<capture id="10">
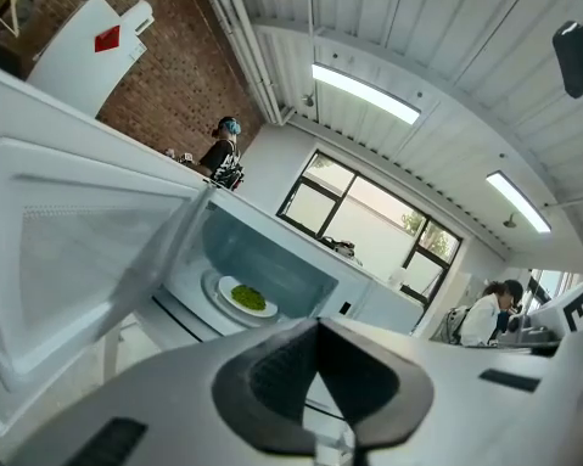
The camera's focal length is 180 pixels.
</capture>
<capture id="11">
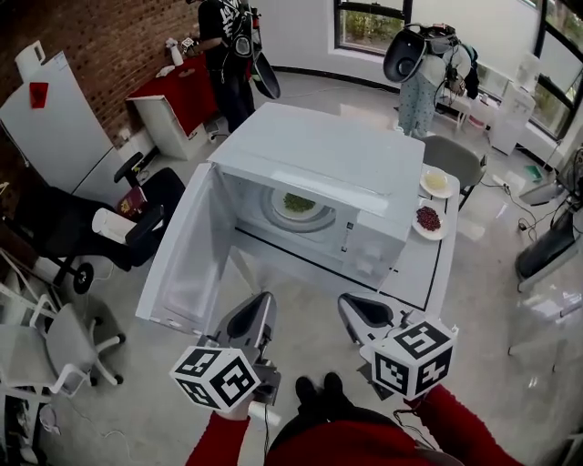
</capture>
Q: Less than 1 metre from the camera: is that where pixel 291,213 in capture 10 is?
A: No
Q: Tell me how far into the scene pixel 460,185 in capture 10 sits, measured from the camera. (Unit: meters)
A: Depth: 1.97 metres.
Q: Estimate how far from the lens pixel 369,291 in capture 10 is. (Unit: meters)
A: Somewhere near 0.25 metres.
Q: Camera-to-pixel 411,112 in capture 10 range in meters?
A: Somewhere near 1.22 metres.
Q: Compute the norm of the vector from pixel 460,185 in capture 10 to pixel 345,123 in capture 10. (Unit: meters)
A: It comes to 2.01 metres.
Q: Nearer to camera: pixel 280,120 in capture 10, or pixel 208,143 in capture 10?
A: That's pixel 208,143 in capture 10.
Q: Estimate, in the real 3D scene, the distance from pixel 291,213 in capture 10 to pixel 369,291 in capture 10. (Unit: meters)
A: Close to 2.96 metres.
